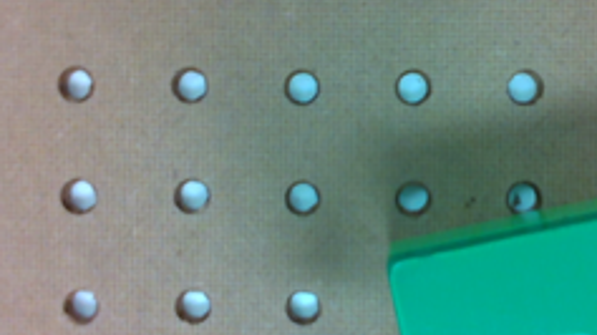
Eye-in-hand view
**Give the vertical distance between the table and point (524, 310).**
Measured up from the table, point (524, 310) is at 3.1 cm.

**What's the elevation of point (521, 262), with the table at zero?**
Point (521, 262) is 3.1 cm above the table.

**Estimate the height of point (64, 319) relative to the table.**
Point (64, 319) is 0.0 cm above the table.

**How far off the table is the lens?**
The camera is 17.5 cm above the table.

